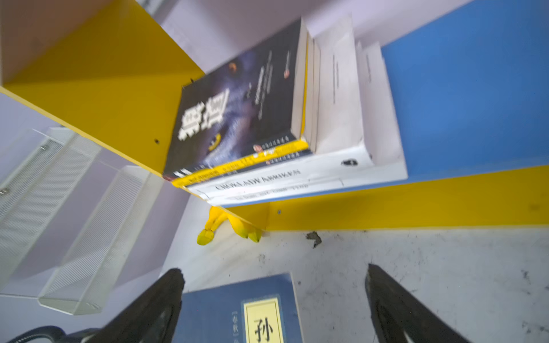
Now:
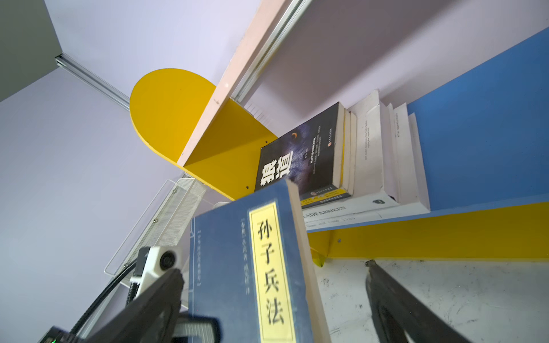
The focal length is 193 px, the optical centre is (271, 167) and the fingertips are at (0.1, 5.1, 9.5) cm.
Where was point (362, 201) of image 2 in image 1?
[326, 161]
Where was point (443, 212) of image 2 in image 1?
[420, 179]
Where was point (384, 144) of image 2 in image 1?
[360, 84]
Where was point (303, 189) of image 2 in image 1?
[241, 142]
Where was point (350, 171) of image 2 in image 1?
[313, 117]
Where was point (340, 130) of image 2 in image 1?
[302, 58]
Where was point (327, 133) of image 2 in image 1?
[284, 59]
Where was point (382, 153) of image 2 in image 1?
[359, 96]
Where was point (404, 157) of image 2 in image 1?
[378, 106]
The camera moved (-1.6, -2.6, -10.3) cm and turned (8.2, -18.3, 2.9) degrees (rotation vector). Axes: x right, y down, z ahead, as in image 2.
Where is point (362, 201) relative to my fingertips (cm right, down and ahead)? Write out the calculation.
Match in image 1: (326, 161)
Lens distortion: small
Without the rotation = (326, 161) rotated by (-8.2, 18.3, -2.9) degrees = (403, 185)
Parallax in x = 403 - 362 = 41 px
Pixels from centre = 403 - 271 = 132 px
Depth = (focal length × move right - pixels from centre × move ahead) / parallax = (193 × (-1.6) - 132 × (-10.3)) / 41 = (-308.8 - (-1359.6)) / 41 = 1050.8 / 41 = 25.6 cm
Right of the camera ≈ 12.1 cm
Down from the camera ≈ 4.2 cm
Offset = (right, down, depth) - fingertips = (12.1, 4.2, 25.6) - (0.1, 5.1, 9.5) = (12.0, -0.9, 16.1) cm
Would closing now pinch that exact spot? no
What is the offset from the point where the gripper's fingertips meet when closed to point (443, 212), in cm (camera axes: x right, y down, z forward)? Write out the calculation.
Match in image 1: (420, 179)
Lens distortion: small
Without the rotation = (420, 179) rotated by (-8.2, 18.3, -2.9) degrees = (564, 205)
Parallax in x = 564 - 443 = 121 px
Pixels from centre = 564 - 271 = 293 px
Depth = (focal length × move right - pixels from centre × move ahead) / parallax = (193 × (-1.6) - 293 × (-10.3)) / 121 = (-308.8 - (-3017.9)) / 121 = 2709.1 / 121 = 22.4 cm
Right of the camera ≈ 20.1 cm
Down from the camera ≈ 4.9 cm
Offset = (right, down, depth) - fingertips = (20.1, 4.9, 22.4) - (0.1, 5.1, 9.5) = (20.0, -0.2, 12.9) cm
Would closing now pinch that exact spot? no
